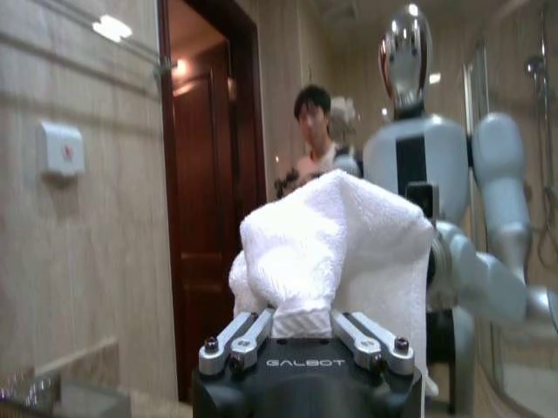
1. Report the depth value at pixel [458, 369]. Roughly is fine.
Roughly 0.7 m from the viewpoint.
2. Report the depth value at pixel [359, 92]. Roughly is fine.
Roughly 2.6 m from the viewpoint.
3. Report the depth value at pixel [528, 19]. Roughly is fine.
Roughly 2.1 m from the viewpoint.
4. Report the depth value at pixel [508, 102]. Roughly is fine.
Roughly 2.1 m from the viewpoint.
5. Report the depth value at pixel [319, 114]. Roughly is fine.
Roughly 1.4 m from the viewpoint.
